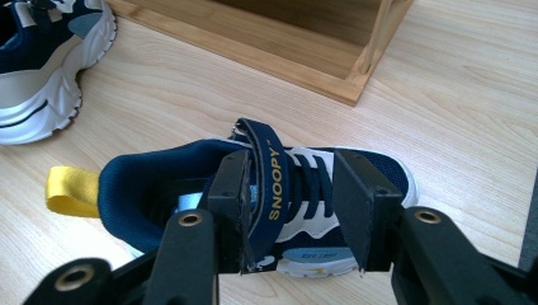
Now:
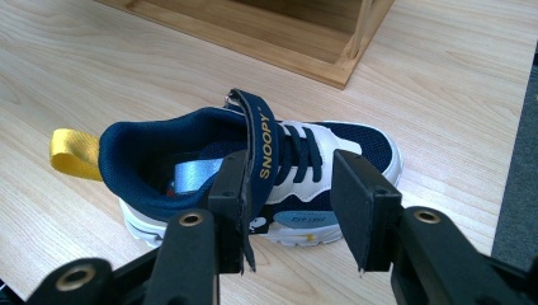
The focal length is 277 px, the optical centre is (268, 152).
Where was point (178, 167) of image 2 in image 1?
[182, 198]
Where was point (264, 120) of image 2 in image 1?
[274, 155]
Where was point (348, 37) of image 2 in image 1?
[359, 50]
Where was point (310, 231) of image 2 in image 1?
[320, 266]
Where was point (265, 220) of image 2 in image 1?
[274, 258]
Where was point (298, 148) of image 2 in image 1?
[309, 180]
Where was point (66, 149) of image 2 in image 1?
[63, 190]
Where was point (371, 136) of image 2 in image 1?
[384, 163]
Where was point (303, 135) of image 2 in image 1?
[314, 165]
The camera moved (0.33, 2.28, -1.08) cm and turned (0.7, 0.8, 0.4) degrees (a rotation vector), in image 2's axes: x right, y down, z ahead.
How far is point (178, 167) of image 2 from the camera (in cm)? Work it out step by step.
Match in image 1: (182, 198)
Lens distortion: small
With the camera's turn undone = (182, 198) rotated by (-0.7, -0.8, -0.4) degrees = (178, 202)
Shift in y = 202 - 167 = 35 px
Pixels from centre = 202 - 152 = 50 px
Depth = (focal length * move down - pixels from centre * move ahead) / shift = (277 * 2.28 - 50 * (-1.08)) / 35 = (631.56 - (-54)) / 35 = 685.56 / 35 = 19.6 cm
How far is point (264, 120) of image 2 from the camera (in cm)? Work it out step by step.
Match in image 1: (274, 155)
Lens distortion: small
With the camera's turn undone = (274, 155) rotated by (-0.7, -0.8, -0.4) degrees = (270, 158)
Shift in y = 158 - 120 = 38 px
Pixels from centre = 158 - 152 = 6 px
Depth = (focal length * move down - pixels from centre * move ahead) / shift = (277 * 2.28 - 6 * (-1.08)) / 38 = (631.56 - (-6.48)) / 38 = 638.04 / 38 = 16.8 cm
